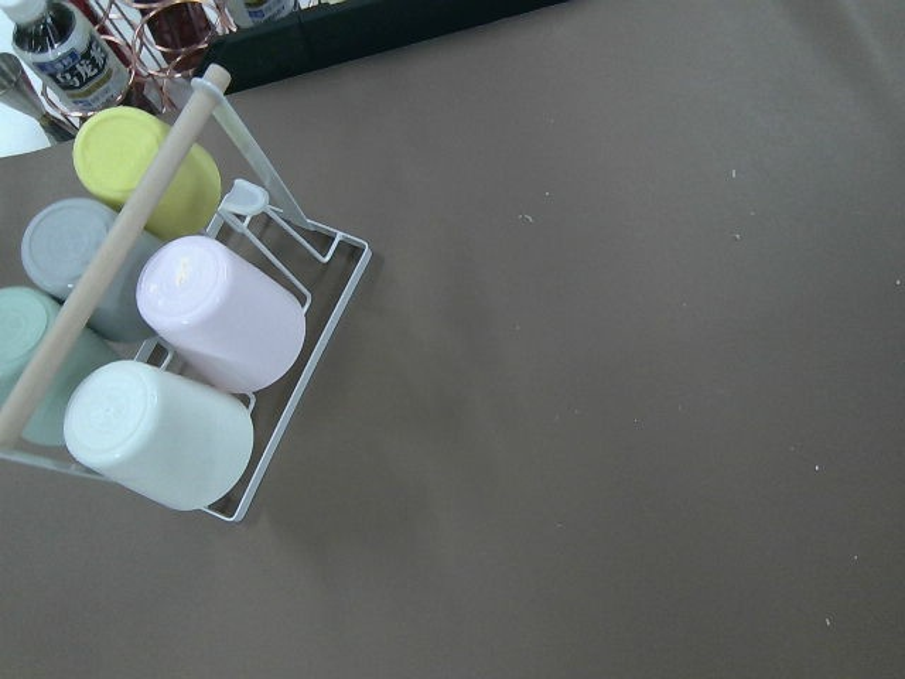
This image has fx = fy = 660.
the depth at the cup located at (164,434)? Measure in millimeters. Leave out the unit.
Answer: 339
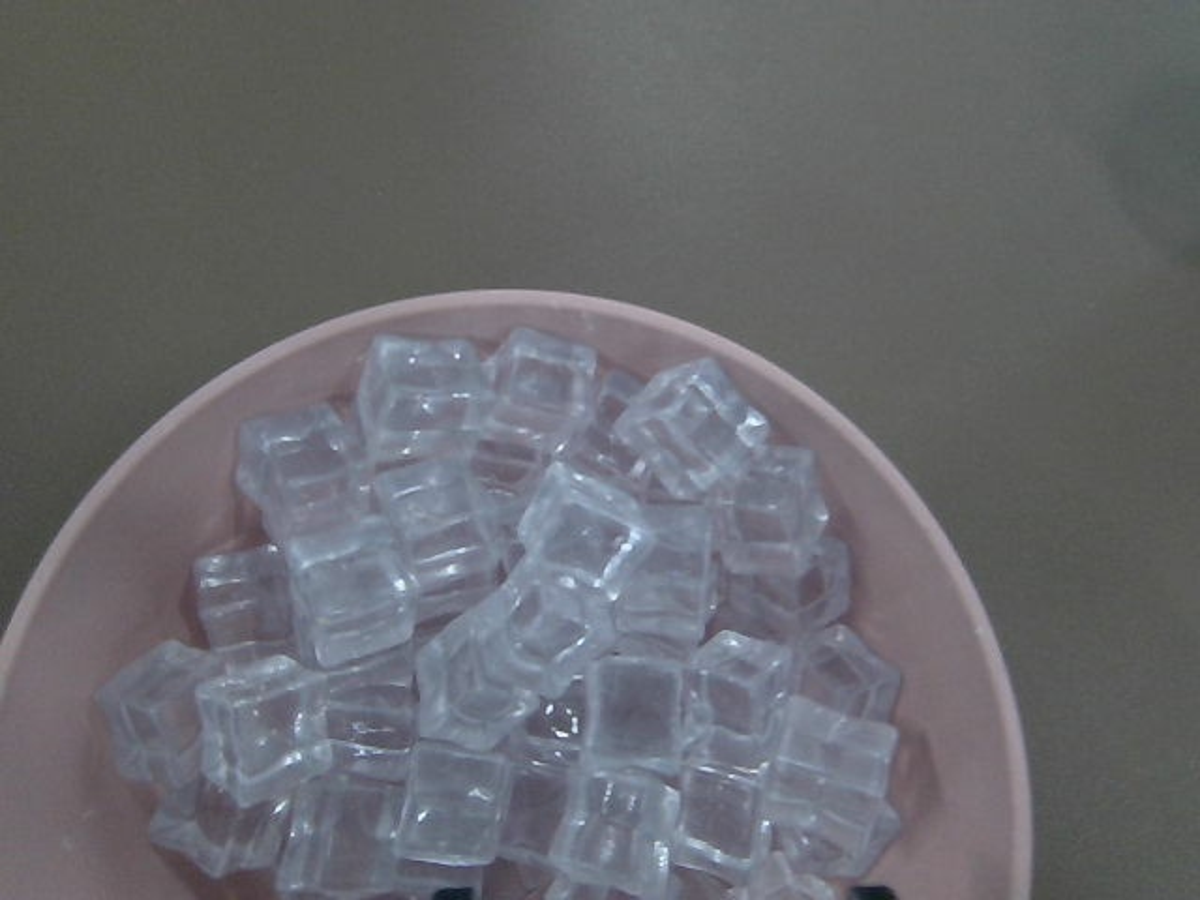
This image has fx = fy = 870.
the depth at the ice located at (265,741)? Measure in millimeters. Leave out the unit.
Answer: 191
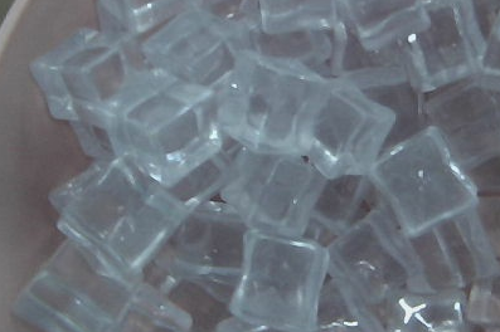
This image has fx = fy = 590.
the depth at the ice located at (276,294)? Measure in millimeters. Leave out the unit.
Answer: 175
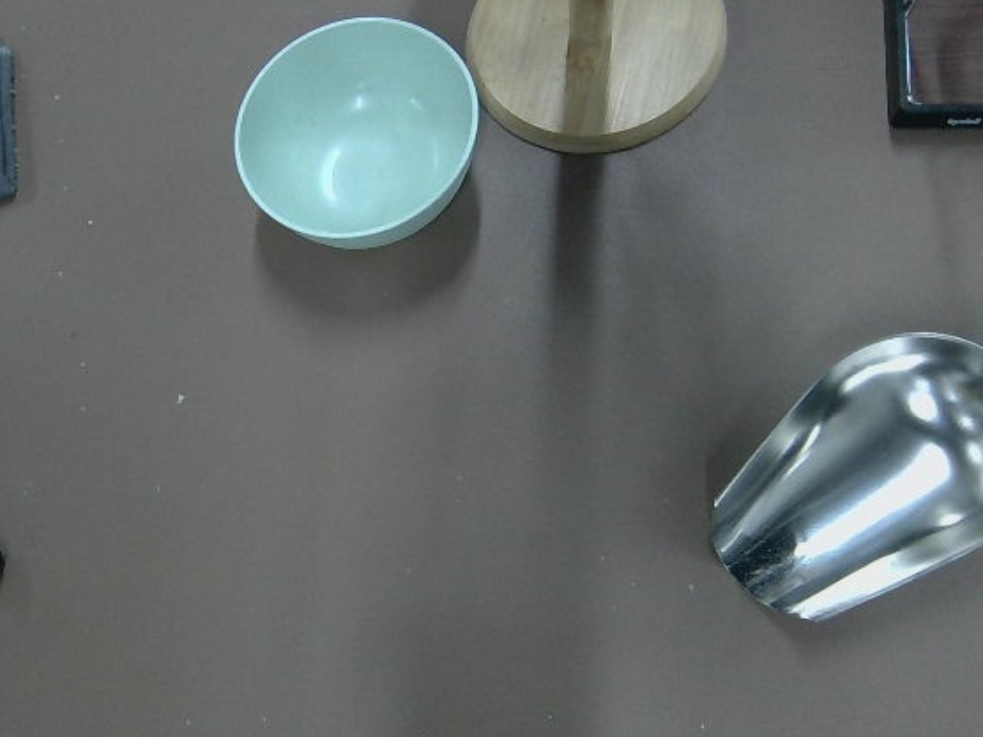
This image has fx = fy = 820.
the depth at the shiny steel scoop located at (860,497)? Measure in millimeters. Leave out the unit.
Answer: 378
